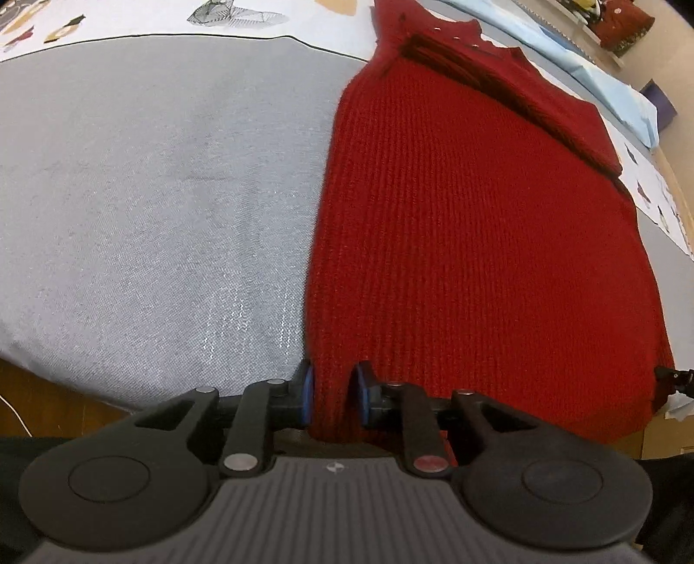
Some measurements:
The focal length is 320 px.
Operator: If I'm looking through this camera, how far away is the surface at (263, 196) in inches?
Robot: 7.6 inches
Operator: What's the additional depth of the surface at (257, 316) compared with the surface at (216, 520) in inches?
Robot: 5.1 inches
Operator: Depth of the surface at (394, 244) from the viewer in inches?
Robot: 7.2 inches
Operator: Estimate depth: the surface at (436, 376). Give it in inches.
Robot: 6.3 inches
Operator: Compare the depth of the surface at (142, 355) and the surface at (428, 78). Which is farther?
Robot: the surface at (428, 78)
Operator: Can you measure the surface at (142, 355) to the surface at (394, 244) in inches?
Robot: 6.0 inches
